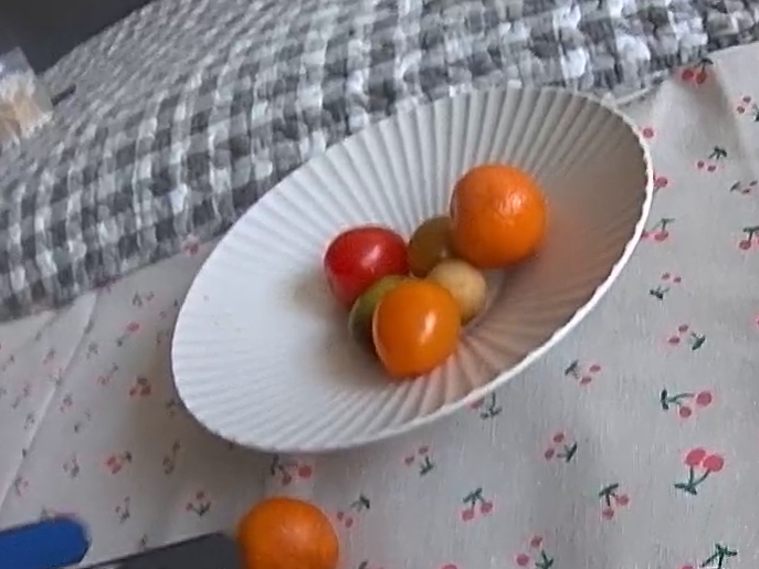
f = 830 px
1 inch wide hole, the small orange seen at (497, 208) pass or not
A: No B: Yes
A
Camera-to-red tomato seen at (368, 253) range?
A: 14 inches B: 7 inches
A
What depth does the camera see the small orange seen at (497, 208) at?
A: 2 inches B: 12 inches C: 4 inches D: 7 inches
B
